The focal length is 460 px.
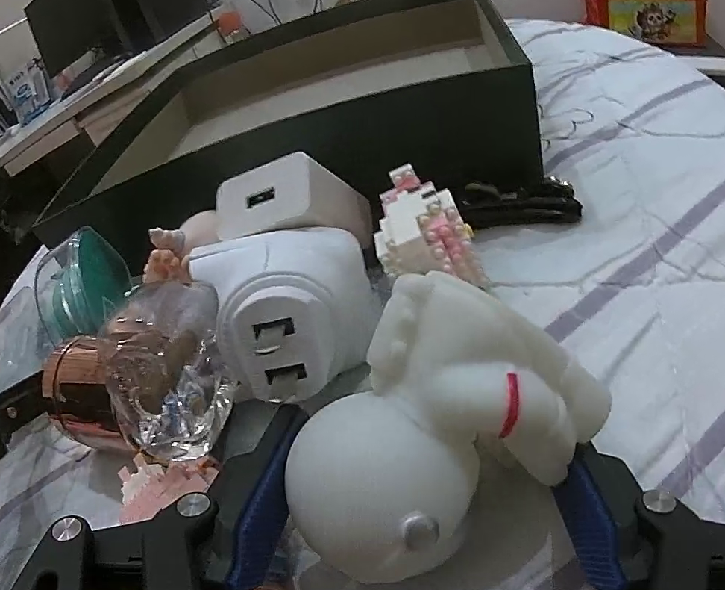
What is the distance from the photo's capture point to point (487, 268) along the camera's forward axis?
16.1cm

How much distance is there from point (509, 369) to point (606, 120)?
0.599 ft

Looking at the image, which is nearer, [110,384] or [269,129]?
[110,384]

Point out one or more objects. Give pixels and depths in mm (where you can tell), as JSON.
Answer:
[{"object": "black strap", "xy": [521, 206], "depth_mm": 170}, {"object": "white adapter", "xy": [281, 196], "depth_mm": 147}, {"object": "copper cap", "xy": [83, 395], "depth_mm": 136}, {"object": "long black box", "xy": [356, 87]}, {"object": "white charger", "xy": [281, 310], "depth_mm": 123}]

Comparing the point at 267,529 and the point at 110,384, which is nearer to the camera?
the point at 267,529

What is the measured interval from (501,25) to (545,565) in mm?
225

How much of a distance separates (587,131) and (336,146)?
124 mm

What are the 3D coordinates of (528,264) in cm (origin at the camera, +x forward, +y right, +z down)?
(15.6, 5.9, -1.1)

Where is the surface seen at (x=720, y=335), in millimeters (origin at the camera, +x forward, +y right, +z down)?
(109, 108, 12)

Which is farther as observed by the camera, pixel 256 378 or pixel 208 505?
pixel 256 378

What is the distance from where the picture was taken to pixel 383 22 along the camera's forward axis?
33.6 cm

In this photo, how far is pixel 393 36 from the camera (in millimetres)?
343

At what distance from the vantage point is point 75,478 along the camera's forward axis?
15.9 cm

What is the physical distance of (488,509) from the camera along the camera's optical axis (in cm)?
10.5

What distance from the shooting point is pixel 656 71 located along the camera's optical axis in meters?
0.22

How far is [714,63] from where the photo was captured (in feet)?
2.56

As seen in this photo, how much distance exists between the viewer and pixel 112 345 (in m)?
0.13

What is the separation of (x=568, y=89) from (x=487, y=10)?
0.07 meters
